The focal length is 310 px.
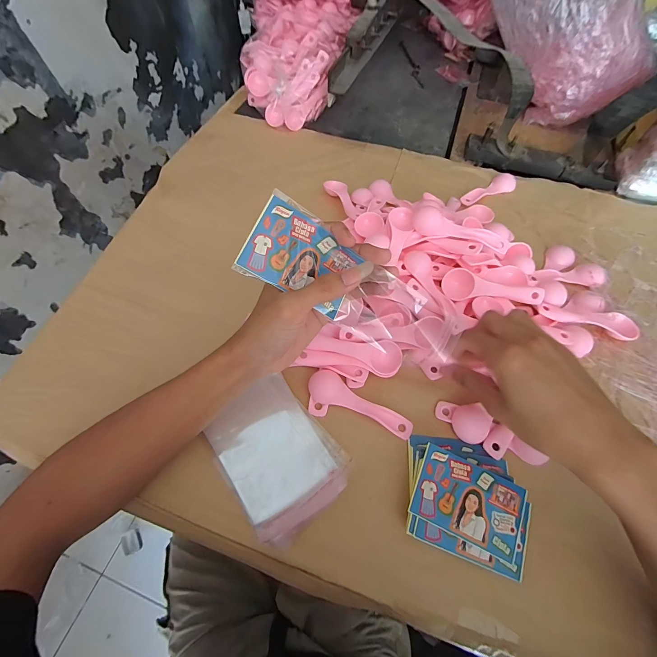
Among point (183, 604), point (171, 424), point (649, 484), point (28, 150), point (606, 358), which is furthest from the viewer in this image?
point (28, 150)

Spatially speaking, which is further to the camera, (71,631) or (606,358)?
(71,631)

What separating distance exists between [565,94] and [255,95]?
0.534 meters

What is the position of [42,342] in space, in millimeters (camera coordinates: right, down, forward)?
(-328, 16, 356)

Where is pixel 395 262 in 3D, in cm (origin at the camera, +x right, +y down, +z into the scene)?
(7.7, -7.6, 36.0)

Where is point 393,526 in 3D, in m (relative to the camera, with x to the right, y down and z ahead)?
(0.057, 0.172, 0.270)

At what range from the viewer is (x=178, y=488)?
0.946 ft

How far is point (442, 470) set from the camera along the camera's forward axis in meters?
0.276

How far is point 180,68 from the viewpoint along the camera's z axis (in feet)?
3.315

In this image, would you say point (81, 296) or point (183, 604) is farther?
point (183, 604)

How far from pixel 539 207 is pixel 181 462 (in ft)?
1.938

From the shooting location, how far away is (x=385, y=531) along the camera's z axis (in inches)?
10.56

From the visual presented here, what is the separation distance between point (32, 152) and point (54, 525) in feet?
2.824

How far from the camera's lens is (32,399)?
1.100 ft

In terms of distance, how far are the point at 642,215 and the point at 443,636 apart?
2.005ft

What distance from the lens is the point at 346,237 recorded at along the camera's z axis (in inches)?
9.31

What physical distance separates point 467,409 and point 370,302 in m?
0.149

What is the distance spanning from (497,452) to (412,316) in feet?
0.511

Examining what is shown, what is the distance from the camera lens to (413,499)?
267 millimetres

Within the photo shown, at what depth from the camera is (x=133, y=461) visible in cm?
25.4

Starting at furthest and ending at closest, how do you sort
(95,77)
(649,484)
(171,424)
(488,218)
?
1. (95,77)
2. (488,218)
3. (171,424)
4. (649,484)

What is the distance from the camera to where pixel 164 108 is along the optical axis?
39.07 inches

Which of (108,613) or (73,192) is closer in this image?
(73,192)
